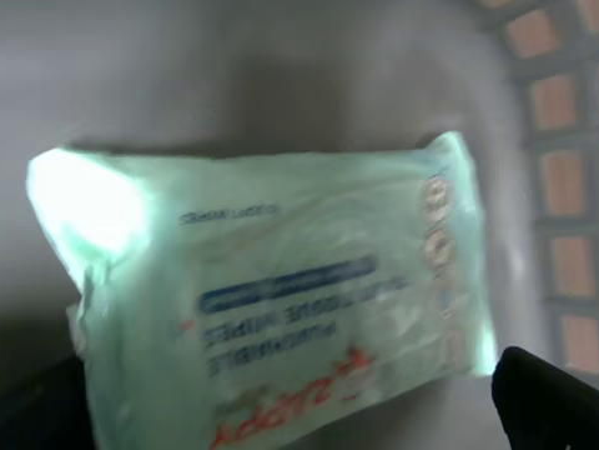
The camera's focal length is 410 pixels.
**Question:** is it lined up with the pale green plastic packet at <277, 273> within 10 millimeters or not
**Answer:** no

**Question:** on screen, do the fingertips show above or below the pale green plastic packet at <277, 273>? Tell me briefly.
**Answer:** In the picture, the fingertips are below the pale green plastic packet at <277, 273>.

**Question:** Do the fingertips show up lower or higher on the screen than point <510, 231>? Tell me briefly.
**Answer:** The fingertips are lower in the camera image.

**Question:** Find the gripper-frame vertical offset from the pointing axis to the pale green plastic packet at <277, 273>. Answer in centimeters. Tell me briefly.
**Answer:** It's 2.2 centimeters up.

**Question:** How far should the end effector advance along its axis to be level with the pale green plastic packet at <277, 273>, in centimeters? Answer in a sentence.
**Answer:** The axial distance from the jaws to the pale green plastic packet at <277, 273> is 0.7 centimeters.

